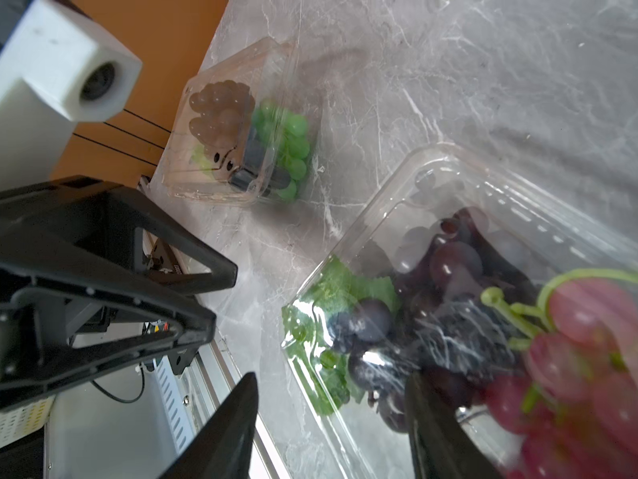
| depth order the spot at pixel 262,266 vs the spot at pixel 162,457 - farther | The spot at pixel 162,457 |
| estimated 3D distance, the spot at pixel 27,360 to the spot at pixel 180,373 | 0.249 metres |
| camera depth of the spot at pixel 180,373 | 0.329 metres |
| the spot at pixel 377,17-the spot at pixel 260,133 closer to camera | The spot at pixel 260,133 |
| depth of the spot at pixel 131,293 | 0.110 metres |
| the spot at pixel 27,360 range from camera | 0.109 metres |
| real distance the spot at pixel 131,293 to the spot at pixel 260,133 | 0.143 metres |
